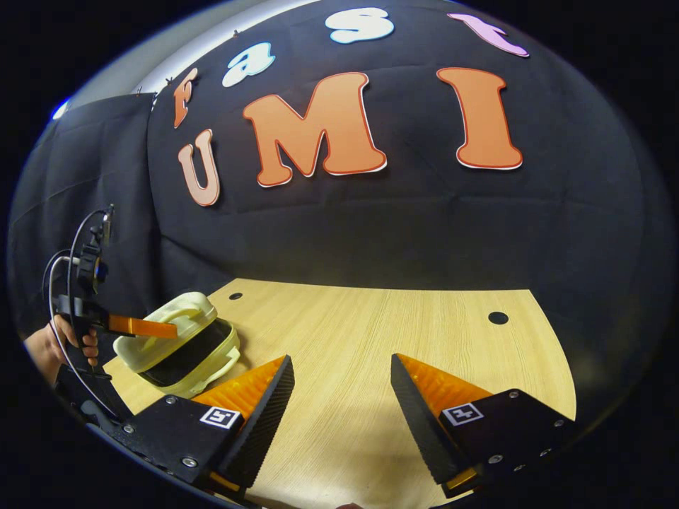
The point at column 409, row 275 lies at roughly 591 millimetres from the camera.
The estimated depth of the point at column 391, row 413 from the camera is 276 millimetres.
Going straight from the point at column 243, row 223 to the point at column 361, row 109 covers 524 millimetres.
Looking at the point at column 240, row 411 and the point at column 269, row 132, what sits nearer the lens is the point at column 240, row 411.
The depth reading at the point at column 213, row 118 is 534 millimetres.
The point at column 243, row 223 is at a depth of 696 millimetres.
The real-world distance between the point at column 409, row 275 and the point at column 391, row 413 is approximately 402 millimetres.
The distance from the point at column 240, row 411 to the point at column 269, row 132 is 629 millimetres.
